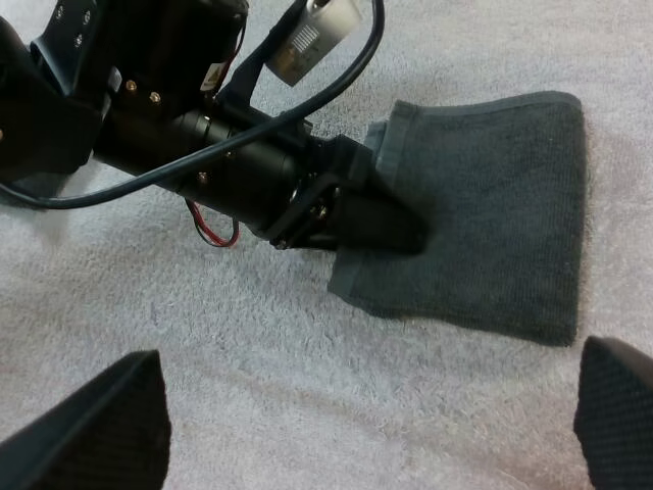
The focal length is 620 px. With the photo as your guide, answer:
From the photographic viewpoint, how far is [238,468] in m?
0.39

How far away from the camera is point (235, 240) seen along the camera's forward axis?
460 mm

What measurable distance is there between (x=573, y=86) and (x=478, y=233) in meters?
0.12

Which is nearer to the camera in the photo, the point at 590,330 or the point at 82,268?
the point at 590,330

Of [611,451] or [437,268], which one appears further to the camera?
[437,268]

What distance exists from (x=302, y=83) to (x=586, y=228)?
24.7 cm

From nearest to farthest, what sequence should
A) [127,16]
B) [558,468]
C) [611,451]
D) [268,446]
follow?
[611,451]
[127,16]
[558,468]
[268,446]

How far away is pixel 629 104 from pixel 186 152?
0.907 ft

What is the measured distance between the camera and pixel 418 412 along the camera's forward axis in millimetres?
367

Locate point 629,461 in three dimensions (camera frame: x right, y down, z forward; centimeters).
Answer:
(4.3, 3.0, 9.1)

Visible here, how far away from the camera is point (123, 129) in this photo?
27.8 cm

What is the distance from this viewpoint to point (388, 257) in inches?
16.08

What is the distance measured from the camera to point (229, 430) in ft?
1.33

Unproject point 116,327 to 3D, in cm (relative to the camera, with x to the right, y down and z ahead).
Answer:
(-16.3, 5.5, 47.0)

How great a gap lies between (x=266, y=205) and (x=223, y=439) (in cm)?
17.2

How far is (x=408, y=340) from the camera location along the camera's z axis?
38.5cm

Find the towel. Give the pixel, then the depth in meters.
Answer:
(490, 204), 0.399 meters

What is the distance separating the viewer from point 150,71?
10.49 inches
